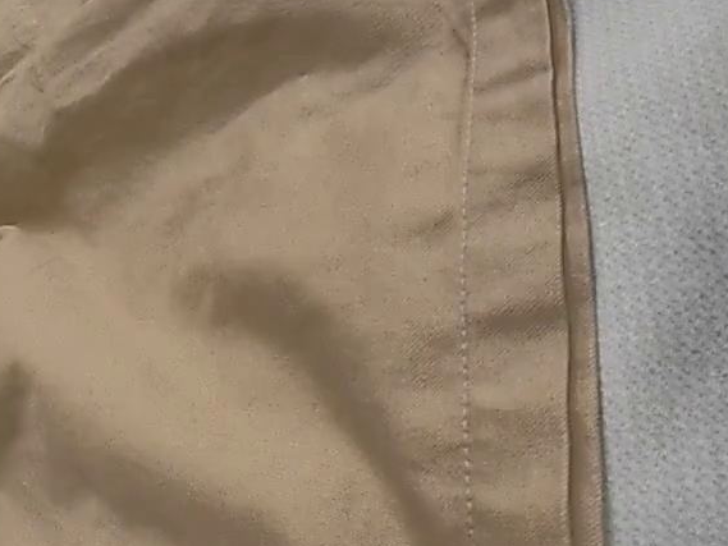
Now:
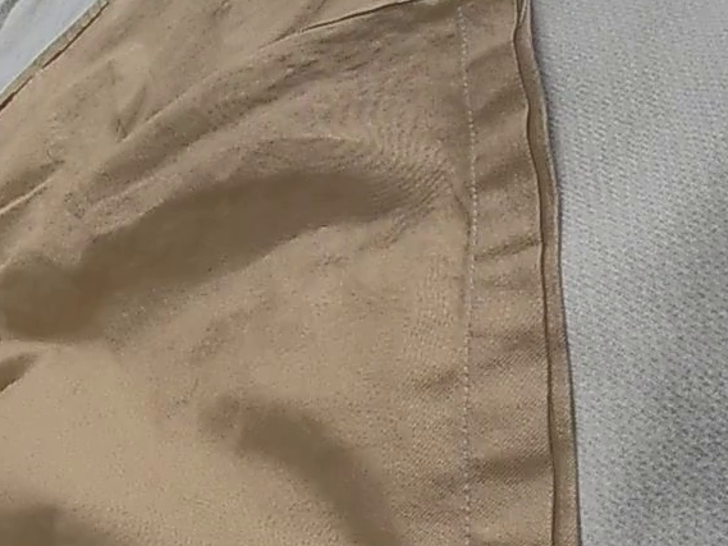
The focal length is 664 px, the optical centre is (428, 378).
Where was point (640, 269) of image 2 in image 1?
[669, 93]
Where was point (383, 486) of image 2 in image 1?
[367, 351]
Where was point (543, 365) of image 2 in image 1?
[555, 202]
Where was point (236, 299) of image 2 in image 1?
[207, 162]
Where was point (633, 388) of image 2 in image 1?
[663, 227]
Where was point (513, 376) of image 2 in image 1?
[520, 216]
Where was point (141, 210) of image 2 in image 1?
[105, 72]
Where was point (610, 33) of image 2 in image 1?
out of view
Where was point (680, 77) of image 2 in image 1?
out of view
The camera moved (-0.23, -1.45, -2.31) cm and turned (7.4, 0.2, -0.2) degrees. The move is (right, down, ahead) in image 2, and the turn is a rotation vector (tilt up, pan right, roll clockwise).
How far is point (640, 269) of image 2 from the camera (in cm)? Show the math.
In image 1: (669, 93)
Lens distortion: too large to triangulate
Depth by eye ≈ 14.9 cm
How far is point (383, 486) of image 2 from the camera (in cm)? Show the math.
In image 1: (367, 351)
Lens distortion: small
Corrected for the turn = (367, 351) rotated by (-7.4, -0.2, 0.2) degrees = (364, 437)
Shift in y = 437 - 486 = -49 px
Pixels from centre = 437 - 378 = 59 px
Depth = (focal length · move down - pixels from centre · move ahead) / shift = (664 · (-1.45) - 59 · (-2.31)) / (-49) = (-962.8 - (-136.29)) / (-49) = -826.51 / (-49) = 16.9 cm
